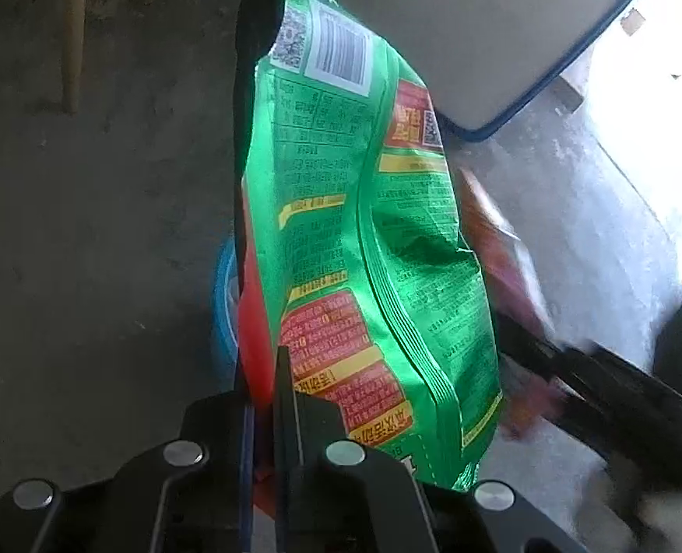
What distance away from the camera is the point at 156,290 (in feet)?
1.847

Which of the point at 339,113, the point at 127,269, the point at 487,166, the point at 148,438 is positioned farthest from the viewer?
the point at 487,166

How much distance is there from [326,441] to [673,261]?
5.173 feet

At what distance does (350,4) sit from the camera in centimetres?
87.5

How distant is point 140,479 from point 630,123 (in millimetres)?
1866

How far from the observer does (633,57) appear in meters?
1.894

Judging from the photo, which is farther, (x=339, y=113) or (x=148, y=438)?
(x=148, y=438)

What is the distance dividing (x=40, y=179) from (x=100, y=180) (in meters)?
0.084

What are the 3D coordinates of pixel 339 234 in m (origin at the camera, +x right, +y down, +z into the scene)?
(0.000, -0.011, 0.127)

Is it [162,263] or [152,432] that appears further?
[162,263]

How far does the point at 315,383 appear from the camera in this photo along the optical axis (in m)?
0.114

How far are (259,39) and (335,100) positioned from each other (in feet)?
0.088

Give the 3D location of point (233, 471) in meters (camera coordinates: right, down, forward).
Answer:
(-0.017, 0.034, 0.076)

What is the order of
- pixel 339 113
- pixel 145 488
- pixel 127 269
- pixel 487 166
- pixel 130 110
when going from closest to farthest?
pixel 145 488, pixel 339 113, pixel 127 269, pixel 130 110, pixel 487 166

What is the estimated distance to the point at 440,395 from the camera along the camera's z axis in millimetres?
131

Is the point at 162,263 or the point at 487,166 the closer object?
the point at 162,263

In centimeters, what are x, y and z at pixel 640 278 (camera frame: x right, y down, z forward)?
(80.1, 1.8, 109.4)

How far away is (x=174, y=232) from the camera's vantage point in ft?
1.965

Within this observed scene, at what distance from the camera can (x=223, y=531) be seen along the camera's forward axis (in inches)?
2.54

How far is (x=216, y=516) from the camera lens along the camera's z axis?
66 mm

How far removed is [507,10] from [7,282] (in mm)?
906

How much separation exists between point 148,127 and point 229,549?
26.74 inches

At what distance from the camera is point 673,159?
1596mm
